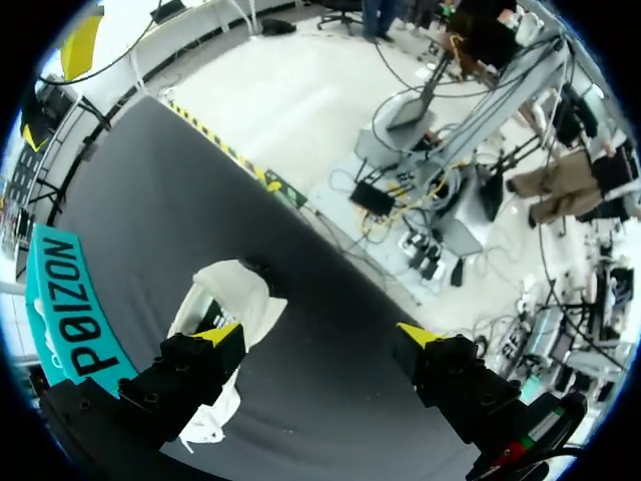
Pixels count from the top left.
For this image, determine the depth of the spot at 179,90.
123.5 centimetres

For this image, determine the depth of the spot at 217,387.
6.6 centimetres

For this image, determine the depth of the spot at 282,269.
26.2 centimetres

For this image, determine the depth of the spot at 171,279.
25.2 centimetres

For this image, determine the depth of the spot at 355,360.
24.5 centimetres

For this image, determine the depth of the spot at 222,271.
16.8 centimetres

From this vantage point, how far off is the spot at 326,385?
23.7 centimetres

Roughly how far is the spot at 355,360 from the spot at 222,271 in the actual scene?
19.7 centimetres

